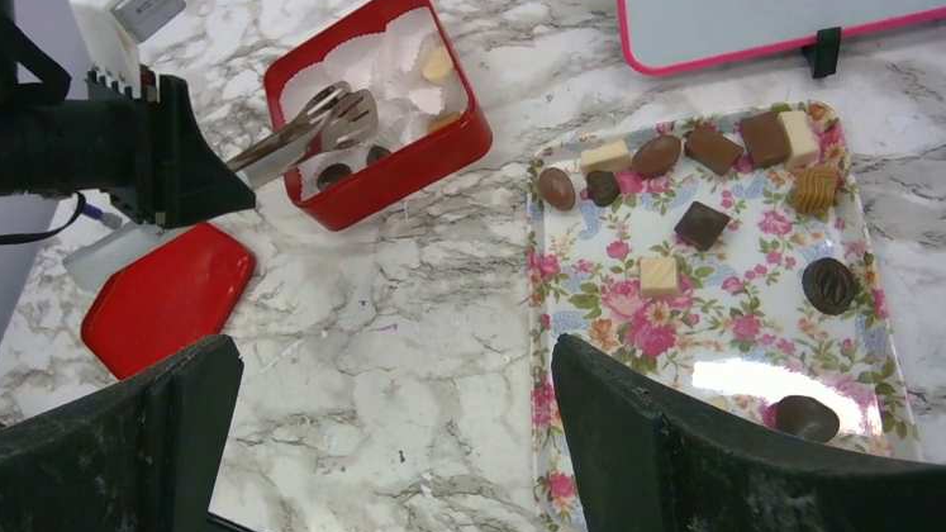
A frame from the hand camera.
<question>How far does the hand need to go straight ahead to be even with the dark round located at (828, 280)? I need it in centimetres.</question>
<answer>About 13.4 cm, forward only.</answer>
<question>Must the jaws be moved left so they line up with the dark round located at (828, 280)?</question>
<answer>no</answer>
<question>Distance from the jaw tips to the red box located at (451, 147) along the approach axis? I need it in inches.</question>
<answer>Approx. 11.9 in.</answer>
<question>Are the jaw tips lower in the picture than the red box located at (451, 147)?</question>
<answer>Yes.</answer>
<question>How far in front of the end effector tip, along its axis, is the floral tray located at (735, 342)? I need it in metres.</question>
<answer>Estimated 0.116 m.</answer>
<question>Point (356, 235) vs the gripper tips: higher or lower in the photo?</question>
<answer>In the photo, point (356, 235) appears higher than the gripper tips.</answer>
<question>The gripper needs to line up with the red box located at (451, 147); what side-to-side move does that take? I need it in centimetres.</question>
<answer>It comes to 3.9 cm to the right.</answer>
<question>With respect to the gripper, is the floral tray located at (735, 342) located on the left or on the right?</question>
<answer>I'd say right.</answer>
